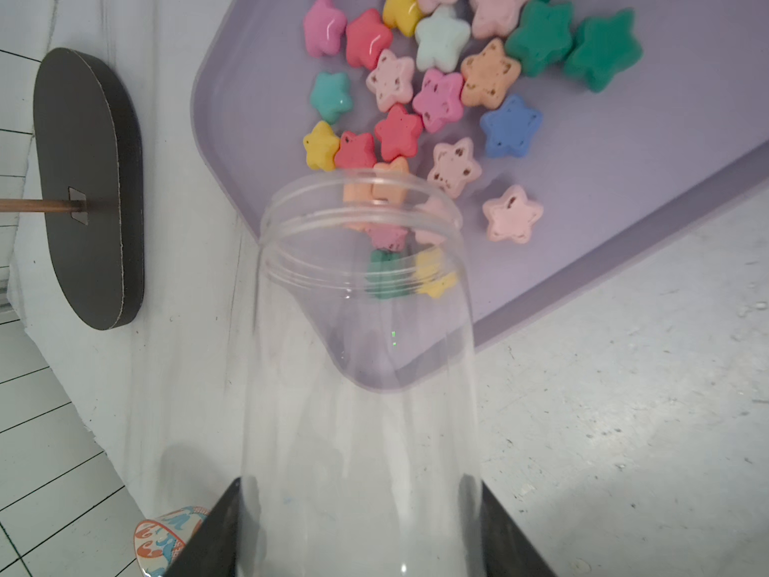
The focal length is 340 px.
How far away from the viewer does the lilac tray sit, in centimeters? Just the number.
13.0

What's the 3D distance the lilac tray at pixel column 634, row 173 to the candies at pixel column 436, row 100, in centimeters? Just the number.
8.1

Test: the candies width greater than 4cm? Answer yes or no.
No.

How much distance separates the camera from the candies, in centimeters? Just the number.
14.3

